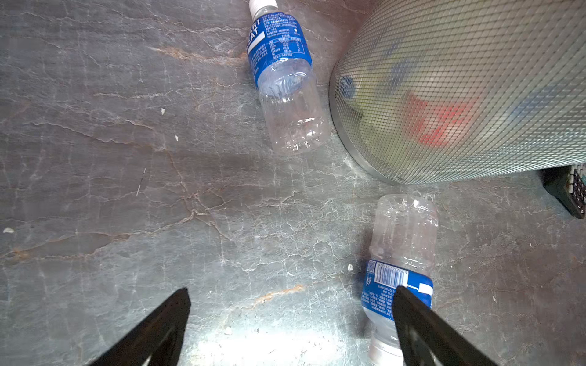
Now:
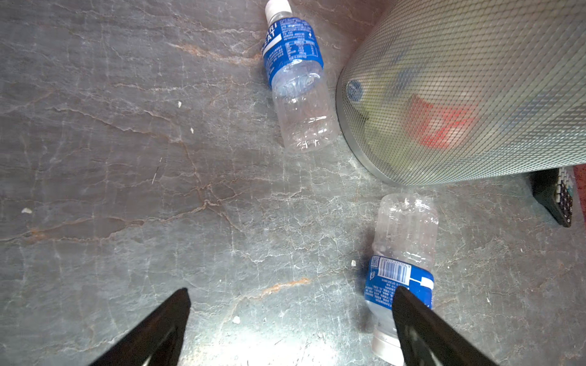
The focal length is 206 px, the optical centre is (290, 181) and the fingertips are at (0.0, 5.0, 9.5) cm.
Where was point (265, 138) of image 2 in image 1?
[253, 141]
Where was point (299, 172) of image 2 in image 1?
[291, 176]
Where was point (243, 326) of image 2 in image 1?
[236, 337]
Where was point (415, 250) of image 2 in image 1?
[413, 254]
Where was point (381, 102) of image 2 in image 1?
[374, 99]
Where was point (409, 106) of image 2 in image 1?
[403, 103]
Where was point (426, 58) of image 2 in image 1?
[418, 51]
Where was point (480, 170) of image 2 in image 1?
[482, 169]
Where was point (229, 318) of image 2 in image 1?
[221, 330]
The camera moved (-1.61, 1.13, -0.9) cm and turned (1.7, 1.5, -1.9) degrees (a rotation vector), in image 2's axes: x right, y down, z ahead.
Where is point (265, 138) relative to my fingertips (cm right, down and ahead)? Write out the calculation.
In image 1: (253, 141)
Lens distortion: small
Corrected for the turn = (253, 141) rotated by (-1.7, -1.5, 1.9) degrees = (249, 146)
Parallax in x = 249 − 265 = -16 px
Pixels from centre = 249 − 290 = -41 px
Depth = (focal length × move right − pixels from centre × move ahead) / parallax = (206 × (-1.61) − (-41) × (-0.9)) / (-16) = (-331.66 − 36.9) / (-16) = -368.56 / (-16) = 23.0 cm
Right of the camera ≈ -2.9 cm
Down from the camera ≈ -4.5 cm
Offset = (right, down, depth) − fingertips = (-2.9, -4.5, 23.0) − (0.0, 5.0, 9.5) = (-2.9, -9.5, 13.5) cm
Would closing now pinch that exact spot? no
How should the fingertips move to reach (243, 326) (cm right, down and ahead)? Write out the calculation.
In image 1: (236, 337)
Lens distortion: small
Corrected for the turn = (236, 337) rotated by (-1.7, -1.5, 1.9) degrees = (223, 346)
Parallax in x = 223 − 243 = -20 px
Pixels from centre = 223 − 290 = -67 px
Depth = (focal length × move right − pixels from centre × move ahead) / parallax = (206 × (-1.61) − (-67) × (-0.9)) / (-20) = (-331.66 − 60.3) / (-20) = -391.96 / (-20) = 19.6 cm
Right of the camera ≈ -4.5 cm
Down from the camera ≈ 13.0 cm
Offset = (right, down, depth) − fingertips = (-4.5, 13.0, 19.6) − (0.0, 5.0, 9.5) = (-4.5, 8.0, 10.1) cm
Would closing now pinch that exact spot? no
